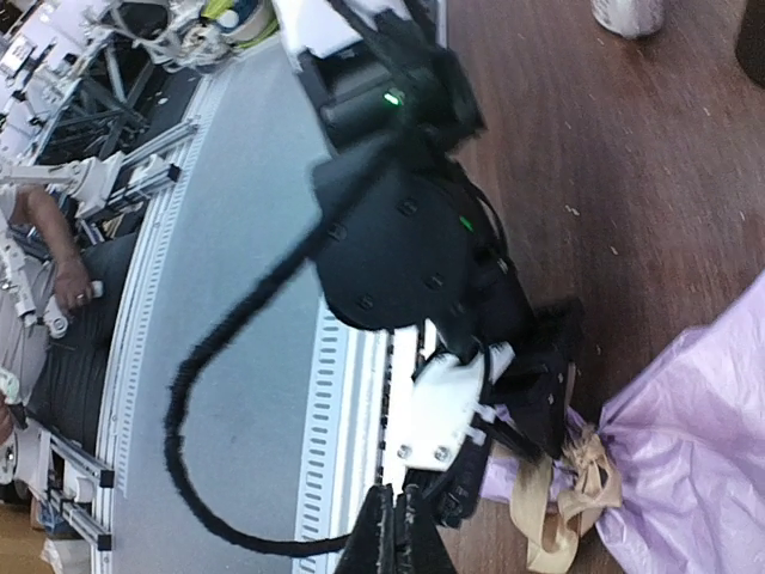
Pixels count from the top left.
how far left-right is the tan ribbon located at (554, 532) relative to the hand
right: 10.9 cm
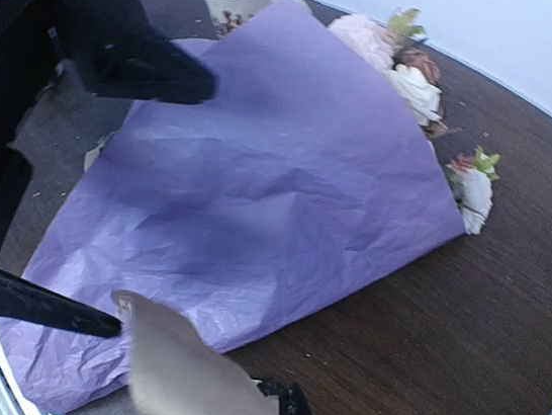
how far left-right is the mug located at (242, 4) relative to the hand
left: 3.8 cm
